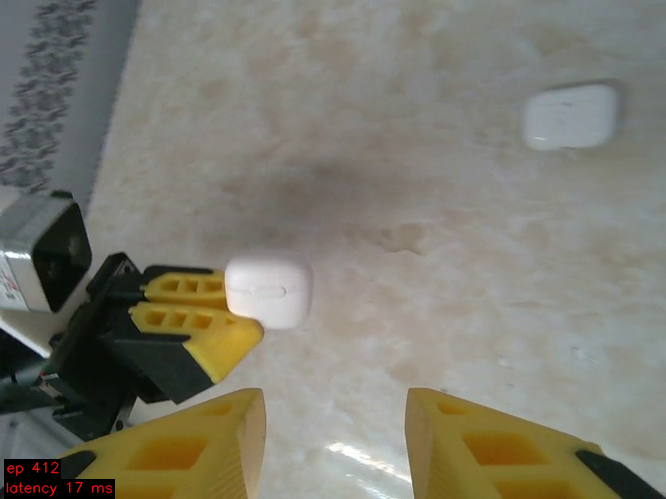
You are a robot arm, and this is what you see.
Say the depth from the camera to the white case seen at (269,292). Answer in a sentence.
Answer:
The white case seen at (269,292) sits about 20.7 cm away.
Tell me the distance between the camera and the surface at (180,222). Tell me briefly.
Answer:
Approximately 51.4 cm.
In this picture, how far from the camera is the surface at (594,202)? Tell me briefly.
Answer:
Maybe 29.2 cm.
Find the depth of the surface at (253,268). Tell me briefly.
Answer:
Depth: 20.3 cm.
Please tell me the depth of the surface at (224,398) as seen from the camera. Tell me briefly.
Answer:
8.4 cm or so.
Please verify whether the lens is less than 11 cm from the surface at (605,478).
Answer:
yes
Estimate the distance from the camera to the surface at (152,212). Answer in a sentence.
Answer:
It's roughly 54.7 cm from the lens.
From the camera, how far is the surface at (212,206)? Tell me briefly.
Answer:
Looks like 48.9 cm.
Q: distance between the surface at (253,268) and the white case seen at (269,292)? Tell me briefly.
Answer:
Estimated: 1.5 cm.
